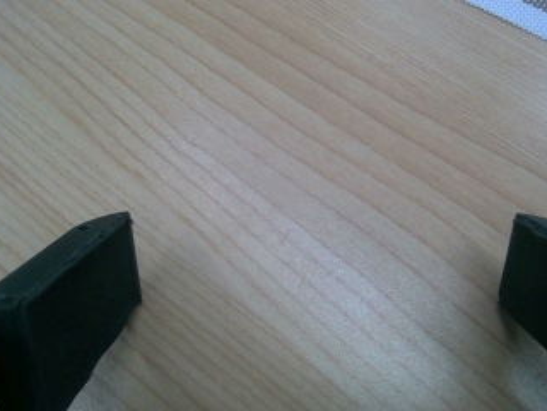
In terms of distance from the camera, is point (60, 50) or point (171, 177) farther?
point (60, 50)

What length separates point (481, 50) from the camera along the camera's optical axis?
0.134 metres

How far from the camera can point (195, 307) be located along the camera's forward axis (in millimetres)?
99

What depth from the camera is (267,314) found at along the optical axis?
97 millimetres

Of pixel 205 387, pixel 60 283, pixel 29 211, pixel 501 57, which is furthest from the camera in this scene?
pixel 501 57

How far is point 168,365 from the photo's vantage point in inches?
3.66

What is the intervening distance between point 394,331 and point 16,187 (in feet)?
0.385

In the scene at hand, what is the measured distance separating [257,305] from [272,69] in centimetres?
8.3

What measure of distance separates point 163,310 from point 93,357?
0.028 metres

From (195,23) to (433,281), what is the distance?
0.413 ft

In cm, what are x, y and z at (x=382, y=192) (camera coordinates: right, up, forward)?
(3.3, 0.4, 11.1)

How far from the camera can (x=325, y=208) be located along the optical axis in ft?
0.358

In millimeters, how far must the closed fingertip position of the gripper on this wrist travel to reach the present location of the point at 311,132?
31

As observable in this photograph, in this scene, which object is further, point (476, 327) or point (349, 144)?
point (349, 144)

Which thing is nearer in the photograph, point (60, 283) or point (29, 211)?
point (60, 283)

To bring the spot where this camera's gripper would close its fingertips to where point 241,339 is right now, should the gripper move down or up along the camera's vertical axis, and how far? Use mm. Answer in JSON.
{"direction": "down", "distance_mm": 28}

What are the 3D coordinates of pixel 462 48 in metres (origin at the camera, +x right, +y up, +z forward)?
(0.070, 0.058, 0.135)

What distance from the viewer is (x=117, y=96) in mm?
130

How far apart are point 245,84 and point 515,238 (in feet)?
0.311

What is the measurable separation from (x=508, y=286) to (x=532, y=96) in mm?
79

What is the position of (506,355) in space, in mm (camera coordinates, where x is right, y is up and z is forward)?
(59, -38, 91)

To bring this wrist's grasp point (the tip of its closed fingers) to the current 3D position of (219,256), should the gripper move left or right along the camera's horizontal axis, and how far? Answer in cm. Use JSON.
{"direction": "left", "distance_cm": 2.7}

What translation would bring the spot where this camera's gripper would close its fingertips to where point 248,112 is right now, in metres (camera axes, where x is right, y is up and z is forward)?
(-0.021, 0.038, 0.013)

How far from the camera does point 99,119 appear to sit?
4.94 inches

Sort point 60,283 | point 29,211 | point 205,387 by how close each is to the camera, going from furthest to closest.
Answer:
point 29,211 > point 205,387 > point 60,283

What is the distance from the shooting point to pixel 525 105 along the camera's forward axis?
12.3 cm

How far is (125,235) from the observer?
80 millimetres
